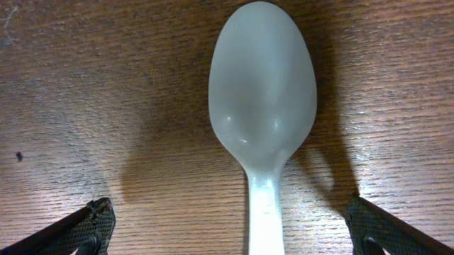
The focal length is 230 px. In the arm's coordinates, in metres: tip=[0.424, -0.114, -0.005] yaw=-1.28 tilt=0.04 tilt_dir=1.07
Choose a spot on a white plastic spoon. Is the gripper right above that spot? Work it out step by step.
White plastic spoon: at (262, 120)
Going straight down, the gripper lands at: (224, 203)
Offset right in the picture ~ 0.012 m
Offset up in the picture ~ 0.043 m
Picture right, in the arm's axes = (cos(yaw), sin(yaw)) = (cos(-1.28), sin(-1.28)) = (0.287, -0.958)
Picture up, in the arm's axes = (-sin(yaw), cos(yaw)) = (0.958, 0.287)
Move = offset right * picture right + offset up * picture up = 0.012 * (0.287, -0.958) + 0.043 * (0.958, 0.287) = (0.045, 0.001) m
New position = tip + move = (0.424, -0.114) + (0.045, 0.001) = (0.469, -0.113) m
Length of the move = sqrt(0.045**2 + 0.001**2) = 0.045 m
Lined up (within 0.02 m)? 0.045 >= 0.02, so no
